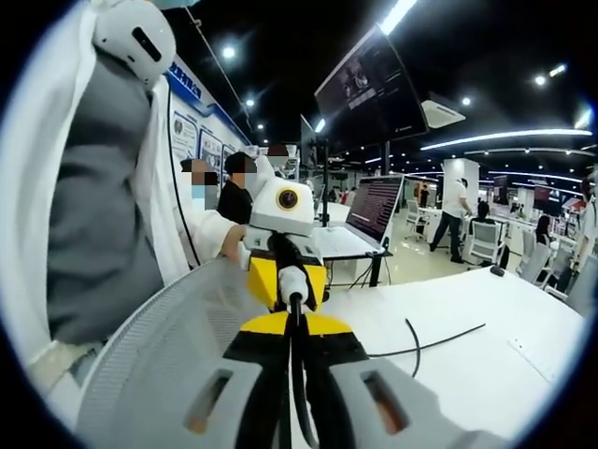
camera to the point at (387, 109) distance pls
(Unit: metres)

The point at (387, 109) sits about 0.469 m away.

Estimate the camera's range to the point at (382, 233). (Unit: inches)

I'd say 22.6 in.

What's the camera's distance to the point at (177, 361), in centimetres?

I'd estimate 14.6 cm.

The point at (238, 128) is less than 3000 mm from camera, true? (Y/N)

N.

